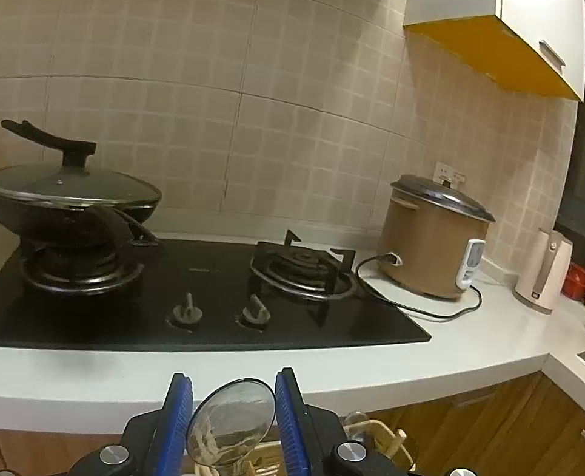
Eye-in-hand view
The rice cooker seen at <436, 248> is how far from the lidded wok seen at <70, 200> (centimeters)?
Looks like 71.4 centimeters.

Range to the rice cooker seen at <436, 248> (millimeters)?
Roughly 791 millimeters from the viewpoint.

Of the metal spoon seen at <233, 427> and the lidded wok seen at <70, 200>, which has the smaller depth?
The metal spoon is in front.

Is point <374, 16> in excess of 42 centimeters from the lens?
Yes

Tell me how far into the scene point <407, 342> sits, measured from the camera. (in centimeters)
Looks like 58.0 centimeters.

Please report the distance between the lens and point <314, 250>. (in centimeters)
The camera is 77.4 centimeters from point <314, 250>.

